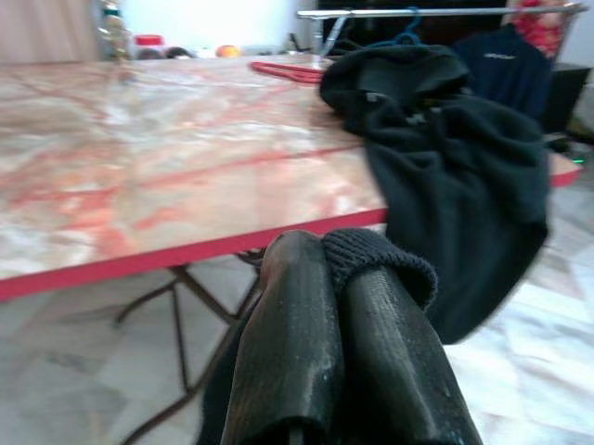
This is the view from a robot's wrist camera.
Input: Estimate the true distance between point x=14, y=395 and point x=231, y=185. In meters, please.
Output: They're about 0.932m apart.
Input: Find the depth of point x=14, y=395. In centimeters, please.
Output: Looks like 89.6cm.
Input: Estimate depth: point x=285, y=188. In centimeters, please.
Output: I'd say 36.3cm.
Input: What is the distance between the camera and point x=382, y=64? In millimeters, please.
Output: Its depth is about 472mm.
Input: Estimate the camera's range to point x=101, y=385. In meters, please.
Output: Roughly 0.920m from the viewpoint.
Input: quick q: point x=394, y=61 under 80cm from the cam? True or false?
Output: true
